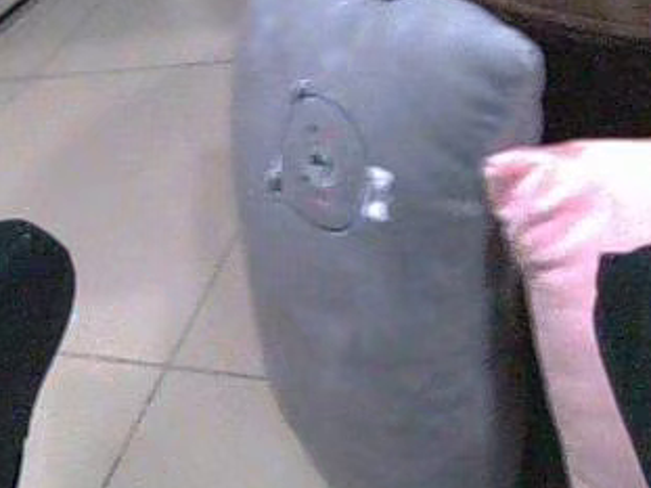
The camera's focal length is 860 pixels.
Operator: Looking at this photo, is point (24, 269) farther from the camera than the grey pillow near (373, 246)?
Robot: No.
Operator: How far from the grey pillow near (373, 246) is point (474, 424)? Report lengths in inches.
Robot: 5.1 inches.
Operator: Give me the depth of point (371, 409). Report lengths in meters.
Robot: 0.513 meters.
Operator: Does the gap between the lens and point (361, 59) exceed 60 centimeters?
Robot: No.
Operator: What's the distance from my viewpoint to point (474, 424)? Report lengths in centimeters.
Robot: 49.9 centimeters.
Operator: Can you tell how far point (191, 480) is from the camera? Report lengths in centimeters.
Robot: 73.4 centimeters.
